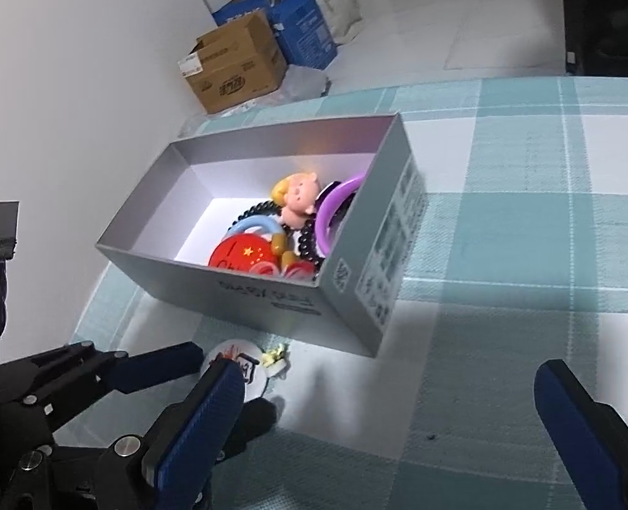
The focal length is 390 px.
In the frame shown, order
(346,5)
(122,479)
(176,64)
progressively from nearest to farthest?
1. (122,479)
2. (176,64)
3. (346,5)

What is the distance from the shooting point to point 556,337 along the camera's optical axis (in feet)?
0.448

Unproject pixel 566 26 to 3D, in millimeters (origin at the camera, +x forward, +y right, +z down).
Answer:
(708, 605, -594)

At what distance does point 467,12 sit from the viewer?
126.2cm

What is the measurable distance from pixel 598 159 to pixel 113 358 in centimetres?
28.8

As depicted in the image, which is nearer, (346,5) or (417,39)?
(417,39)

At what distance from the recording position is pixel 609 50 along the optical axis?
293 mm

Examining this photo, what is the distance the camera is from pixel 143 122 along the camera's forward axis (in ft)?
3.456

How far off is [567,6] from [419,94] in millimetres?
786

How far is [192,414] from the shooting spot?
0.085m

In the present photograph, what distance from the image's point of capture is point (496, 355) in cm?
14.6

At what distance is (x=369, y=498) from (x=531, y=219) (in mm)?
153

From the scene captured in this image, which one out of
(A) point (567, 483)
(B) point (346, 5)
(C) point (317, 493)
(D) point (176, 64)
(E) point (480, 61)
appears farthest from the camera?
(B) point (346, 5)

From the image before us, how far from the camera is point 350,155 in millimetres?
208

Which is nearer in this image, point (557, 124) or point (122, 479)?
point (122, 479)

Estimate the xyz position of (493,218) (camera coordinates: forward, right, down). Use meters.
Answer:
(0.186, 0.093, -0.019)

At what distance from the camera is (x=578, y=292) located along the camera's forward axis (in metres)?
0.142

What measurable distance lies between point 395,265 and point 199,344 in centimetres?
12.7

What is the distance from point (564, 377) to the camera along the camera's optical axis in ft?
0.265

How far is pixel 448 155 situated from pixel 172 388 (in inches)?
8.72

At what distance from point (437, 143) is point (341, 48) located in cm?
139.9

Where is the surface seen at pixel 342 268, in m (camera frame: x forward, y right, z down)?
(0.140, 0.010, 0.005)

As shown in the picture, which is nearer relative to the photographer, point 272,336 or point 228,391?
point 228,391
